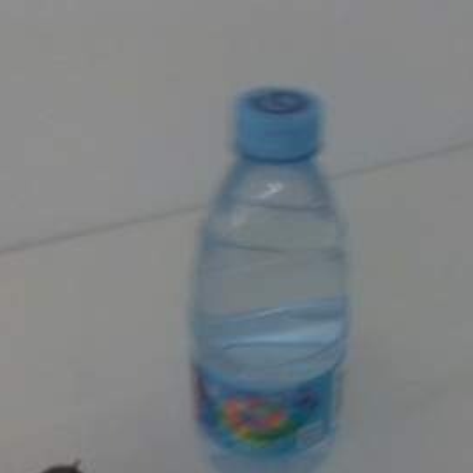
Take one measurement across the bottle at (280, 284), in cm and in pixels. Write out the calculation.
Actual span ≈ 5.9 cm
Edges: (193, 284), (346, 284)
Span in pixels = 346 − 193 = 153 px
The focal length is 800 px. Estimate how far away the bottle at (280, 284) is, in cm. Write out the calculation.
Depth = focal length × actual span / span in pixels = 800 × 5.9 / 153 = 30.8 cm
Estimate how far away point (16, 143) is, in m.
0.47
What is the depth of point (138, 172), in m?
0.52
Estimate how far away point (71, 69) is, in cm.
45.8
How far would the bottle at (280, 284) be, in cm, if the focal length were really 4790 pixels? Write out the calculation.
Depth = focal length × actual span / span in pixels = 4790 × 5.9 / 153 = 184.7 cm
